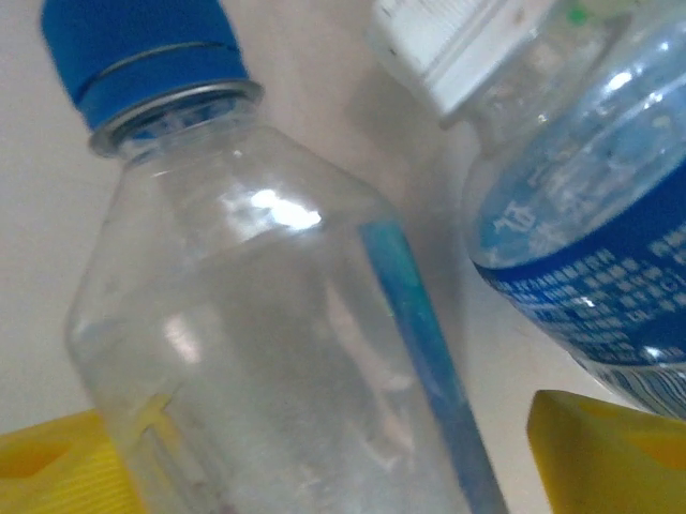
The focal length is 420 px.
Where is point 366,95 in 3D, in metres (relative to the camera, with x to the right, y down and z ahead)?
(0.006, -0.043, 0.113)

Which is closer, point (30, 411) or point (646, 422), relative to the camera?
point (646, 422)

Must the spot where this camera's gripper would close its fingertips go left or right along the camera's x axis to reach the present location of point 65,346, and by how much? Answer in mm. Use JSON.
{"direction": "left", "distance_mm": 73}

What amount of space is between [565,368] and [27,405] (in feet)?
0.496

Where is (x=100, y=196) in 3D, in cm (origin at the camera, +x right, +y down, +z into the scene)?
(-6.0, -1.5, 10.3)

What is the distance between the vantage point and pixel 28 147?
0.100 m

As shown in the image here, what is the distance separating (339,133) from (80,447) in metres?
0.089

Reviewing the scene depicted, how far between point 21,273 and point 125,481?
0.062 meters

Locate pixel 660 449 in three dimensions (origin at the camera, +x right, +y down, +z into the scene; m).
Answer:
(0.053, 0.032, 0.069)

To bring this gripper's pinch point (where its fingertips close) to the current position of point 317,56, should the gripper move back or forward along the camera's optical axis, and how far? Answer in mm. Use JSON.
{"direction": "forward", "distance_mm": 17}

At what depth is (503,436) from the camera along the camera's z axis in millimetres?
127

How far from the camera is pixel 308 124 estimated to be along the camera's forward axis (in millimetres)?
112

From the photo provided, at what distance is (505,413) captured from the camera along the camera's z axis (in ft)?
0.414

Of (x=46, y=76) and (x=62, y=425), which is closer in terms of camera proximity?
(x=62, y=425)

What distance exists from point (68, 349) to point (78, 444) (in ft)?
0.151

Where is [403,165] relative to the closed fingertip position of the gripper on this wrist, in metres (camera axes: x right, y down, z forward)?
(0.015, -0.060, 0.022)

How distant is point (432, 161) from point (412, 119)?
0.013 metres

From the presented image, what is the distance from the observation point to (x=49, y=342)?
107 millimetres

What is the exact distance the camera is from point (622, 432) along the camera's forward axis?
70mm

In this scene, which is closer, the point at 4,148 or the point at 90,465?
the point at 90,465

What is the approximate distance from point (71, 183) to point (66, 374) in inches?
1.94

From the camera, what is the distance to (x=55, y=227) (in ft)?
0.336

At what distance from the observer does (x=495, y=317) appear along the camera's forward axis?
123 mm

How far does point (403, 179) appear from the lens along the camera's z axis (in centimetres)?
11.6

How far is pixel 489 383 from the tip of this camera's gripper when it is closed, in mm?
52
